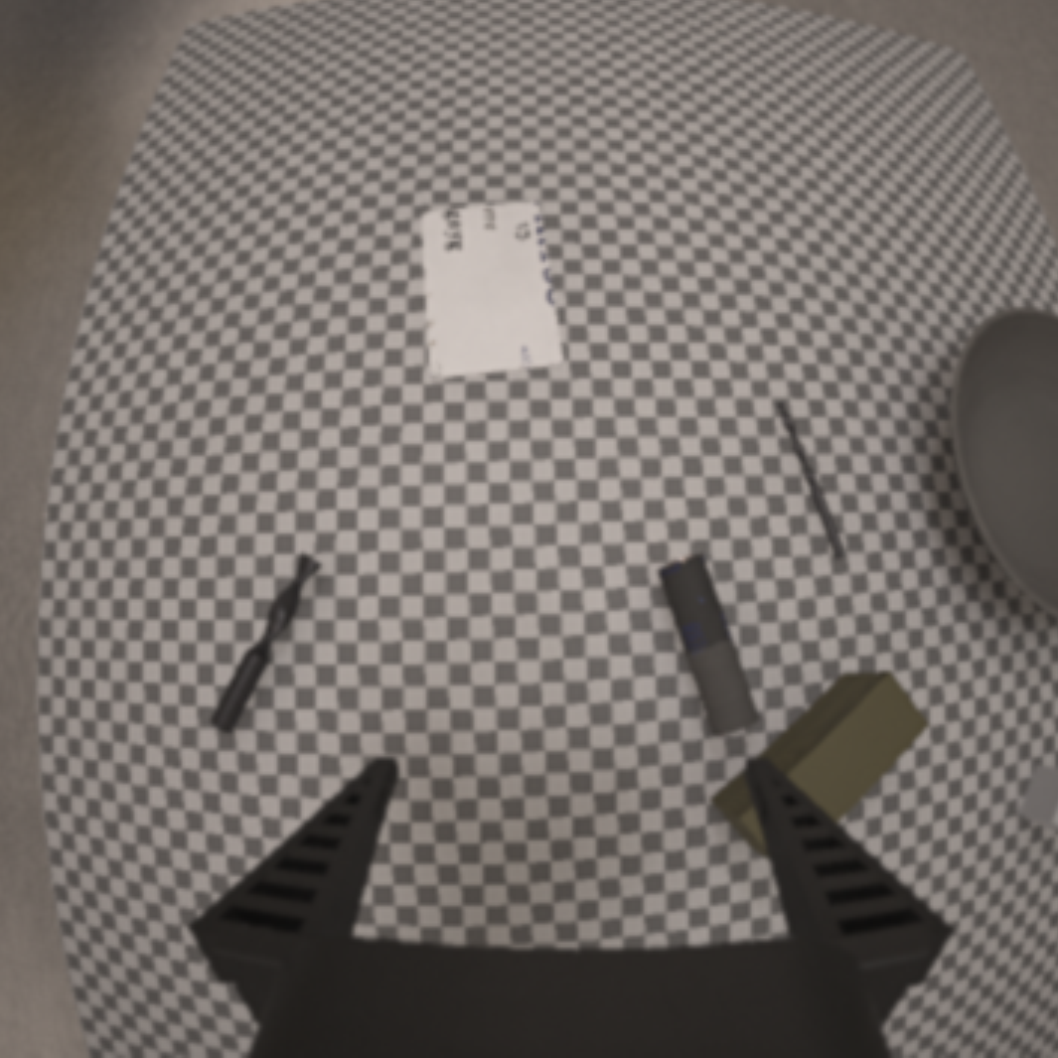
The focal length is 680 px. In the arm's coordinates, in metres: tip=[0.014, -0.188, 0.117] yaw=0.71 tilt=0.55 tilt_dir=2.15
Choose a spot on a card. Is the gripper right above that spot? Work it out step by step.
Card: pixel (487, 290)
Spot straight below the gripper: (547, 725)
Offset right in the image ≈ -0.027 m
Offset up in the image ≈ 0.175 m
Image right, in the arm's axes = (cos(yaw), sin(yaw)) = (cos(0.71), sin(0.71)) = (0.758, 0.652)
Image up, in the arm's axes = (-sin(yaw), cos(yaw)) = (-0.652, 0.758)
Move = offset right × image right + offset up × image up = -0.027 × (0.758, 0.652) + 0.175 × (-0.652, 0.758) = (-0.135, 0.115) m
Target = tip + move = (0.014, -0.188) + (-0.135, 0.115) = (-0.121, -0.073) m
Distance to move = √((-0.135)² + 0.115²) = 0.177 m
Lined up (within 0.02 m)? 0.177 ≥ 0.02, so no
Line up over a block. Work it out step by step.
Block: pixel (832, 749)
Spot straight below the gripper: (547, 725)
Offset right in the image ≈ 0.094 m
Offset up in the image ≈ -0.010 m
Image right, in the arm's axes = (cos(yaw), sin(yaw)) = (cos(0.71), sin(0.71)) = (0.758, 0.652)
Image up, in the arm's axes = (-sin(yaw), cos(yaw)) = (-0.652, 0.758)
Move = offset right × image right + offset up × image up = 0.094 × (0.758, 0.652) + (-0.010) × (-0.652, 0.758) = (0.078, 0.054) m
Target = tip + move = (0.014, -0.188) + (0.078, 0.054) = (0.092, -0.134) m
Distance to move = √(0.078² + 0.054²) = 0.095 m
Lined up to begin with (within 0.02 m)? 0.095 ≥ 0.02, so no
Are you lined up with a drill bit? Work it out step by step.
Drill bit: pixel (260, 651)
Spot straight below the gripper: (547, 725)
Offset right in the image ≈ -0.107 m
Offset up in the image ≈ 0.023 m
Image right, in the arm's axes = (cos(yaw), sin(yaw)) = (cos(0.71), sin(0.71)) = (0.758, 0.652)
Image up, in the arm's axes = (-sin(yaw), cos(yaw)) = (-0.652, 0.758)
Move = offset right × image right + offset up × image up = -0.107 × (0.758, 0.652) + 0.023 × (-0.652, 0.758) = (-0.096, -0.052) m
Target = tip + move = (0.014, -0.188) + (-0.096, -0.052) = (-0.082, -0.240) m
Distance to move = √((-0.096)² + (-0.052)²) = 0.109 m
Lined up (within 0.02 m)? 0.109 ≥ 0.02, so no
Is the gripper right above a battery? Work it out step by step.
Battery: pixel (707, 645)
Spot straight below the gripper: (547, 725)
Offset right in the image ≈ 0.055 m
Offset up in the image ≈ 0.028 m
Image right, in the arm's axes = (cos(yaw), sin(yaw)) = (cos(0.71), sin(0.71)) = (0.758, 0.652)
Image up, in the arm's axes = (-sin(yaw), cos(yaw)) = (-0.652, 0.758)
Move = offset right × image right + offset up × image up = 0.055 × (0.758, 0.652) + 0.028 × (-0.652, 0.758) = (0.023, 0.057) m
Target = tip + move = (0.014, -0.188) + (0.023, 0.057) = (0.037, -0.131) m
Distance to move = √(0.023² + 0.057²) = 0.061 m
Lined up (within 0.02 m)? 0.061 ≥ 0.02, so no
